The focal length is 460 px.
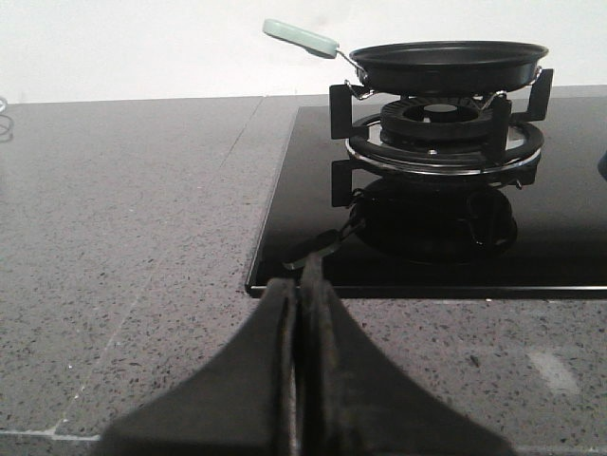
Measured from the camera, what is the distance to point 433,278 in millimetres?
252

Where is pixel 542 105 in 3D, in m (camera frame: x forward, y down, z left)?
(0.458, -0.098, -0.232)

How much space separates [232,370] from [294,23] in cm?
66.0

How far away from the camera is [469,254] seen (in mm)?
271

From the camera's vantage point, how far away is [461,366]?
20.0 cm

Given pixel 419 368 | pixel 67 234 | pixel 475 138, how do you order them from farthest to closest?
pixel 475 138, pixel 67 234, pixel 419 368

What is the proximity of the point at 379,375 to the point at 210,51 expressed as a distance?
0.683 metres

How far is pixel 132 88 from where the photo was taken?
0.718 meters

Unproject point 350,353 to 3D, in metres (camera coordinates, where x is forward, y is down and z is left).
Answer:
(0.081, 0.025, -0.008)

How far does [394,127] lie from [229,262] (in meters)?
0.213

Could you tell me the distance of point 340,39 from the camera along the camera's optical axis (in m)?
0.673

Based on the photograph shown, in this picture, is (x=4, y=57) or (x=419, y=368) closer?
(x=419, y=368)

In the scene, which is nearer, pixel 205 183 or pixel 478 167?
pixel 478 167

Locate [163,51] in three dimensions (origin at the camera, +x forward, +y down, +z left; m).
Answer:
(0.692, -0.229, 0.208)

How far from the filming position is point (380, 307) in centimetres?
23.7

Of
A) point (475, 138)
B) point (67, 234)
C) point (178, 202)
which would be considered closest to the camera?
point (67, 234)

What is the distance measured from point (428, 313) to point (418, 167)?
0.569 ft

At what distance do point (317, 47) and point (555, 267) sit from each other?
0.778ft

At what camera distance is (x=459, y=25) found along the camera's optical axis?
0.656m

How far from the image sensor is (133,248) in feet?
0.998

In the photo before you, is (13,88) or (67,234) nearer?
(67,234)

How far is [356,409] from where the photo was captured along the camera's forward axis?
0.205 ft
